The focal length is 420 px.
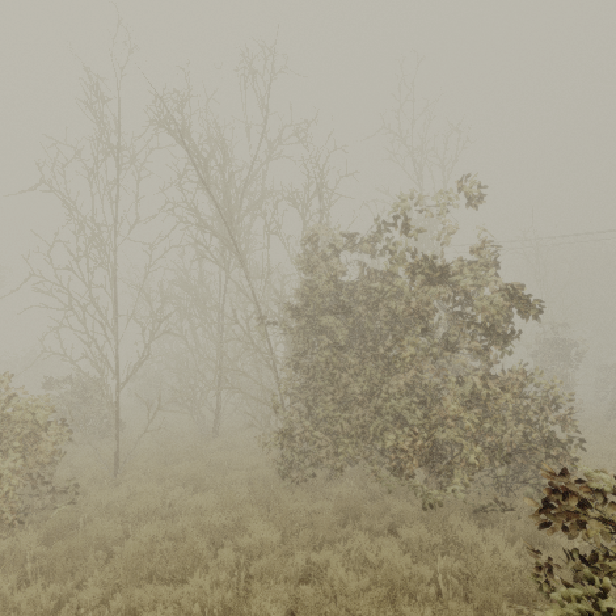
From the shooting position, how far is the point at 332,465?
8.26 metres

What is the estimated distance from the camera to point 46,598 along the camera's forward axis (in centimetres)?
509

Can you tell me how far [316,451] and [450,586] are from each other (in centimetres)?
387

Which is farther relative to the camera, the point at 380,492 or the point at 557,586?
the point at 380,492

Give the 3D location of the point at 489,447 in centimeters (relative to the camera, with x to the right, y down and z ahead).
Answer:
(354, 276, 823)

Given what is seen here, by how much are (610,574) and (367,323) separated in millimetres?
5542

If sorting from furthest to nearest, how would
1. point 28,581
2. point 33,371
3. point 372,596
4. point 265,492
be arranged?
point 33,371 > point 265,492 > point 28,581 > point 372,596

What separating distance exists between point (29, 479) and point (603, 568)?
891 centimetres

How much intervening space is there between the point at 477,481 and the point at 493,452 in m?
3.01

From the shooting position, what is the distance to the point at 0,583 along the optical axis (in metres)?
4.99

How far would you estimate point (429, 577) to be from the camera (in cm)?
598

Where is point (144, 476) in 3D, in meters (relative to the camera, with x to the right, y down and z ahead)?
(-4.34, 4.51, 10.87)

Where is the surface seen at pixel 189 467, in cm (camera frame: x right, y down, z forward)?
(-297, 400, 1024)

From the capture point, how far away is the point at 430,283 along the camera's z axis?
24.2 ft

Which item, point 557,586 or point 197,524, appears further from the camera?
point 197,524

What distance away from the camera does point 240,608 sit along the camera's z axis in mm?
5163

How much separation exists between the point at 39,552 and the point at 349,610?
458 cm

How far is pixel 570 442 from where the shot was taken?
8443mm

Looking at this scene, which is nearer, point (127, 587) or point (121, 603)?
point (121, 603)

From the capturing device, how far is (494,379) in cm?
884

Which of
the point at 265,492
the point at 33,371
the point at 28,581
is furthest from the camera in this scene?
the point at 33,371

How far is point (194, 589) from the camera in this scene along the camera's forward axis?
5.28m
